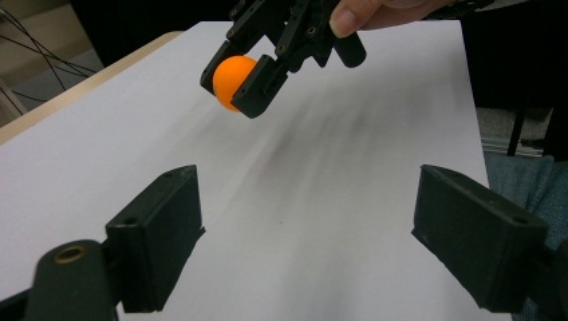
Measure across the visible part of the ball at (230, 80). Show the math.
Physical size ≈ 3.6 cm
Edge pixels: (222, 103), (239, 55)
Size in the image = sqrt((239 - 222)^2 + (103 - 55)^2) = 51 px
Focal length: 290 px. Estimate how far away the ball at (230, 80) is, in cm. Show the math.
Depth = focal length * physical size / size in the image = 290 * 3.6 / 51 = 20.5 cm
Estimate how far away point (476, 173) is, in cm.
24.6
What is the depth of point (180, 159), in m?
0.293
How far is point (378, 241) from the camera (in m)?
0.207
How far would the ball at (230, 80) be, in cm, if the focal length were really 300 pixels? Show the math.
Depth = focal length * physical size / size in the image = 300 * 3.6 / 51 = 21.2 cm
